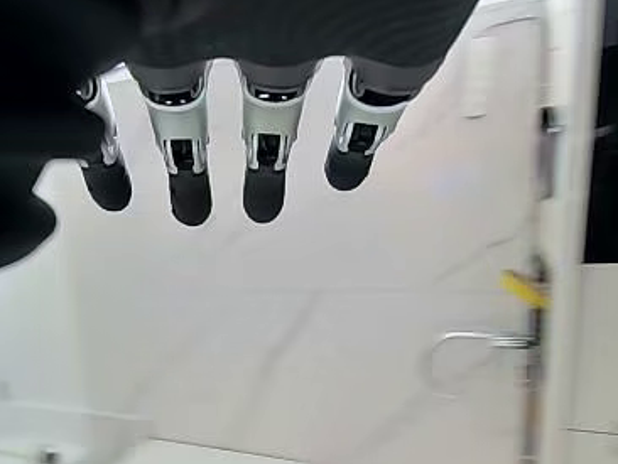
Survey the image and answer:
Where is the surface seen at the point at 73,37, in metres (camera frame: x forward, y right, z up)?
(0.059, -0.027, 0.022)

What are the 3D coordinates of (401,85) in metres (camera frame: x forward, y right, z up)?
(0.126, 0.020, 0.032)

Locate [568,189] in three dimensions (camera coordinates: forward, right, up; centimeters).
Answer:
(120.9, 52.1, 8.1)

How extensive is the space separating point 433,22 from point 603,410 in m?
1.410

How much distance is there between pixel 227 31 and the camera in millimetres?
84

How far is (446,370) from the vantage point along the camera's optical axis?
6.116ft

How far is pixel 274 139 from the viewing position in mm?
160

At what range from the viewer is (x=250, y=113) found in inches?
5.75

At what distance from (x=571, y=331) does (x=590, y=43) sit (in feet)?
1.911

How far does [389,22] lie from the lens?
0.086m

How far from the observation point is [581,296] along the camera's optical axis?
1.242m

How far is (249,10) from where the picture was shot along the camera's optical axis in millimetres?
78

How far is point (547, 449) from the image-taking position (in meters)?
1.275

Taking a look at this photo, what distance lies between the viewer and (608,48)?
1193 millimetres
